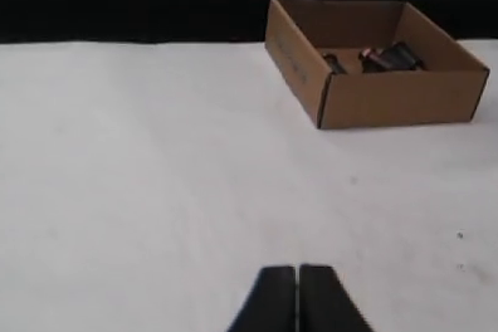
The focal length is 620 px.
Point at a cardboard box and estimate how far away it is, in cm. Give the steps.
Position in the image: (346, 110)
Endpoints: (276, 62), (488, 70)
Apparent size = √((488 − 276)² + (70 − 62)²) = 212 px
Actual size ≈ 18.4 cm
Distance = focal length × actual size / apparent size = 620 × 18.4 / 212 = 53.8 cm
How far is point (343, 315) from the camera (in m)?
0.095
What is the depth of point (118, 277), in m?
0.337
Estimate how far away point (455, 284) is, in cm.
37.0
